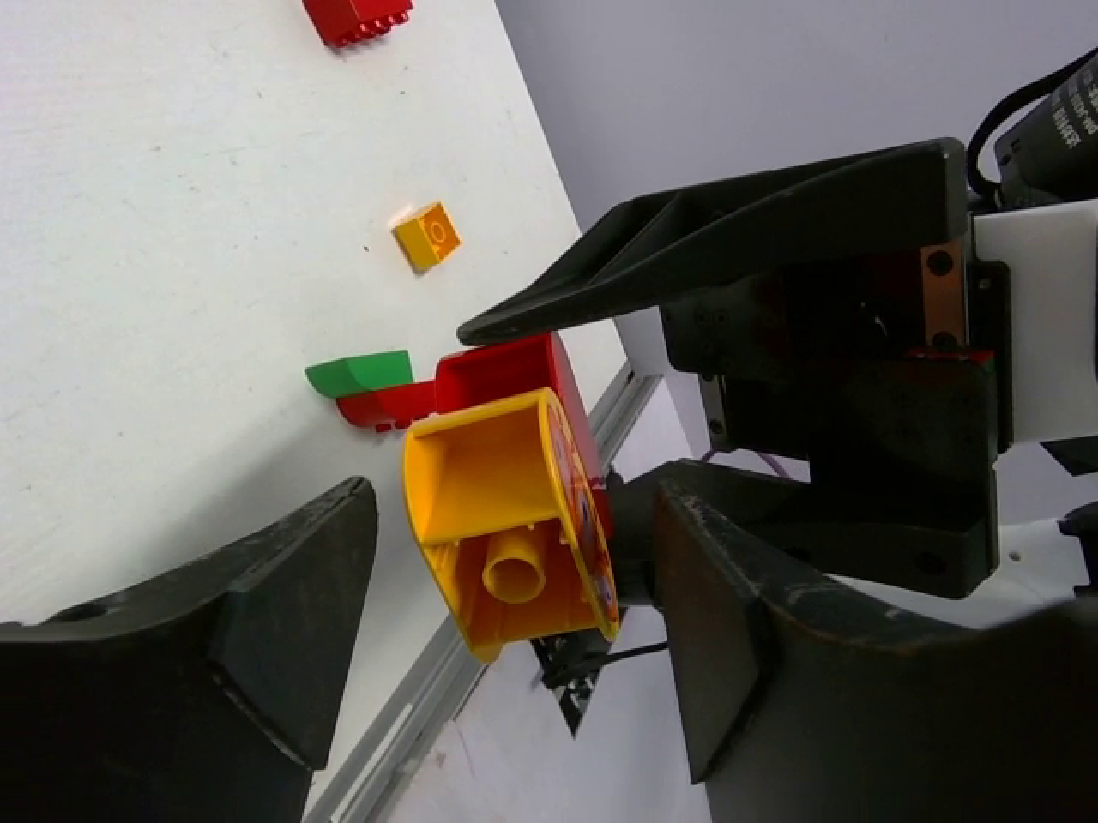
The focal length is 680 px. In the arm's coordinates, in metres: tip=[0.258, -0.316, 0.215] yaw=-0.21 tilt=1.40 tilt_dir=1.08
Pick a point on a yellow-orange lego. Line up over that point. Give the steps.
Yellow-orange lego: pixel (498, 492)
Going straight down, the gripper lands at: (511, 493)
Error right in the image: about -0.008 m
Error up in the image: about -0.002 m
Image right, in the arm's axes = (cos(yaw), sin(yaw)) = (cos(-0.21), sin(-0.21)) = (0.978, -0.208)
Image up, in the arm's axes = (-sin(yaw), cos(yaw)) = (0.208, 0.978)
Move = error right * image right + error up * image up = -0.008 * (0.978, -0.208) + (-0.002) * (0.208, 0.978) = (-0.008, 0.000) m
New position = tip + move = (0.258, -0.316) + (-0.008, 0.000) = (0.250, -0.316) m
Length of the move = sqrt((-0.008)^2 + 0.000^2) = 0.008 m
Lined up before moving (within 0.02 m)? 0.008 < 0.02, so yes
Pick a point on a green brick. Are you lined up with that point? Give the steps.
Green brick: pixel (368, 372)
Going straight down, the gripper lands at: (511, 493)
Error right in the image: about 0.106 m, after correcting for the viewing angle (in raw pixels, the point is left of the landing spot)
Error up in the image: about 0.109 m
Image right, in the arm's axes = (cos(yaw), sin(yaw)) = (cos(-0.21), sin(-0.21)) = (0.978, -0.208)
Image up, in the arm's axes = (-sin(yaw), cos(yaw)) = (0.208, 0.978)
Move = error right * image right + error up * image up = 0.106 * (0.978, -0.208) + 0.109 * (0.208, 0.978) = (0.126, 0.085) m
New position = tip + move = (0.258, -0.316) + (0.126, 0.085) = (0.384, -0.231) m
Length of the move = sqrt(0.126^2 + 0.085^2) = 0.152 m
Lined up (within 0.02 m)? 0.152 >= 0.02, so no
